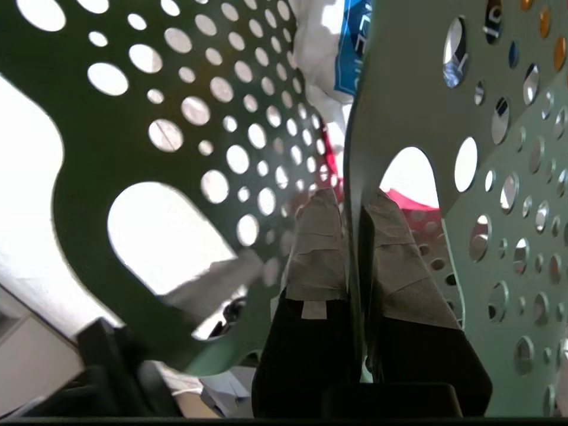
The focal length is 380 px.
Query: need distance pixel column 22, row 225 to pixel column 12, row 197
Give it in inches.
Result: 3.8 inches.
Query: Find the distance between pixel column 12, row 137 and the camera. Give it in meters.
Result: 0.835 meters.
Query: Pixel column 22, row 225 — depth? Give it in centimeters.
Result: 105.2 centimeters.
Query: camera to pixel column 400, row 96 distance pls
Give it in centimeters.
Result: 13.0 centimeters.
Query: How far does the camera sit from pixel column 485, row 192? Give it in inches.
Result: 6.9 inches.
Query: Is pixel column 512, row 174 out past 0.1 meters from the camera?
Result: Yes.
